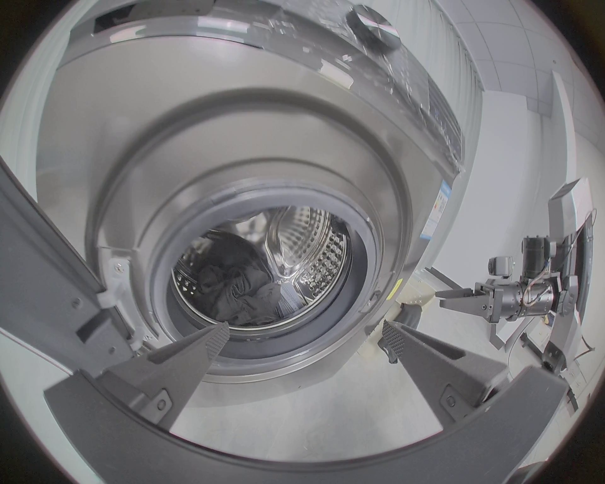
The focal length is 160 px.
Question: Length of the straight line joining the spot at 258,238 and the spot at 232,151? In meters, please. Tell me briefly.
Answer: Just about 0.37 meters.

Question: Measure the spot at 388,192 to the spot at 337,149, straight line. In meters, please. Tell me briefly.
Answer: It comes to 0.09 meters.

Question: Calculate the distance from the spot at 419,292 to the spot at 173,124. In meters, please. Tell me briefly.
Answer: roughly 1.02 meters

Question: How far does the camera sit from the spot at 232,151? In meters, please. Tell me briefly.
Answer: Estimated at 0.11 meters.

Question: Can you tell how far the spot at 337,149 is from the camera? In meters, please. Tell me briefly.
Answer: It's roughly 0.14 meters from the lens.

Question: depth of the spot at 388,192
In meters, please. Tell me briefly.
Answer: Roughly 0.19 meters.

